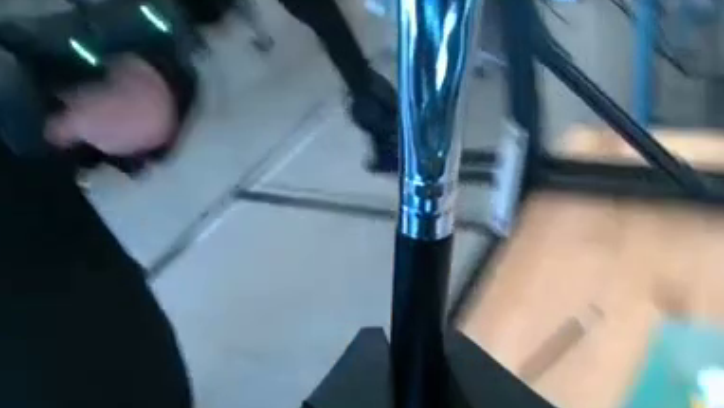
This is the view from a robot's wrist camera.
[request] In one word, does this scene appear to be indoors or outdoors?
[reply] Indoors
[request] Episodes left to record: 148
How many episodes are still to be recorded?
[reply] There are 148 episodes still to be recorded.
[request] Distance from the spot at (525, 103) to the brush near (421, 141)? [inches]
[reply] 31.8 inches
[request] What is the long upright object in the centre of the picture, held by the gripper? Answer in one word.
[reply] Brush
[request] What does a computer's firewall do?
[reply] A firewall monitors network traffic and blocks connections that its rules don't allow.
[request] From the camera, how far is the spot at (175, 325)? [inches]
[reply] 85.9 inches
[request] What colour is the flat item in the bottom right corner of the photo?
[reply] Teal green
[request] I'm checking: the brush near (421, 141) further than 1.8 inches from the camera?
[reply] yep
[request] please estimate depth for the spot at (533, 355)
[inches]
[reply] 26.1 inches
